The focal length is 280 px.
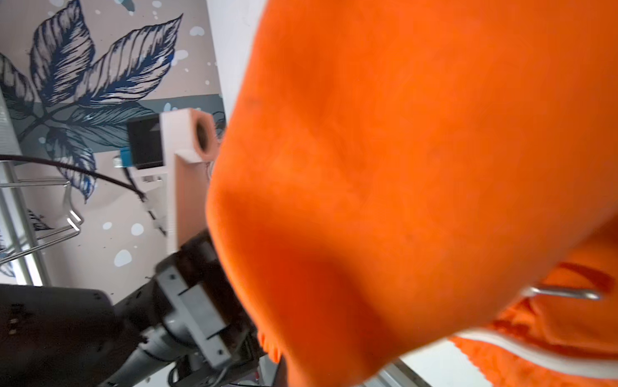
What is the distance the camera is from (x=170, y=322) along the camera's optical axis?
0.163 metres

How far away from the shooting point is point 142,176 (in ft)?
0.577

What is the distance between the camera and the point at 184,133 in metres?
0.164

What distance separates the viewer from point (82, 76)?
0.500 m

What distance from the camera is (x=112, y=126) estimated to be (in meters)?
0.527

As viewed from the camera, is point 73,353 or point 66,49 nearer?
point 73,353

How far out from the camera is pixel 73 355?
14.5cm

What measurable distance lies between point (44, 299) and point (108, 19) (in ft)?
1.785

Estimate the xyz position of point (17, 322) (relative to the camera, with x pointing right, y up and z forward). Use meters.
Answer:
(-0.130, -0.054, 0.123)

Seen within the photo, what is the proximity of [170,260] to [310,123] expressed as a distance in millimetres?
119

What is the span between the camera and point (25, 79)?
46.9cm

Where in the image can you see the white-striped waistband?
(555, 362)

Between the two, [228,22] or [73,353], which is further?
[228,22]

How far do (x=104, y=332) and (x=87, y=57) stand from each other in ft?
1.733

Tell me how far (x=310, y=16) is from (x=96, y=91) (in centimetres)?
61.5

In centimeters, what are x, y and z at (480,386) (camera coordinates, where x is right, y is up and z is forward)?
(9.7, -10.1, 15.6)

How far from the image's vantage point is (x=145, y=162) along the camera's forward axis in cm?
16.5

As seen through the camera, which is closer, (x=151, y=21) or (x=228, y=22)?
(x=228, y=22)
